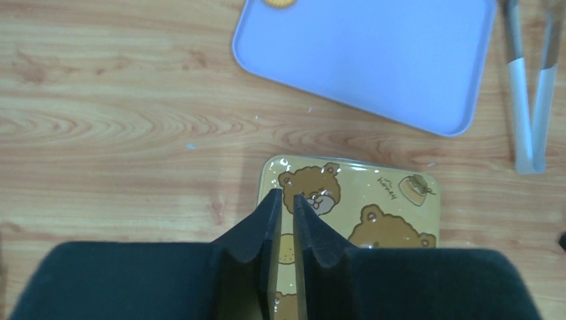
In three-dimensional space, how far apart are the surface at column 232, row 57 and the surface at column 523, row 274? (Unit: cm) Answer: Approx. 45cm
depth of the surface at column 452, row 178
(Unit: cm) Answer: Approx. 36cm
Work out whether the surface at column 314, row 191 or the surface at column 468, row 257 is the more distant one. Answer: The surface at column 314, row 191
In terms of distance from the camera, does the surface at column 357, row 138 exceed the surface at column 374, row 226? True or false? Answer: True
Length of the straight line joining the surface at column 374, row 226 and the surface at column 357, row 138? (Unit: cm) Answer: Approx. 12cm
How far off is the surface at column 232, row 57 from whoever took this picture? (Unit: cm) Answer: Approx. 35cm
If I'm looking through this camera, how far away is the surface at column 523, row 274? (Unit: cm) Answer: Approx. 35cm
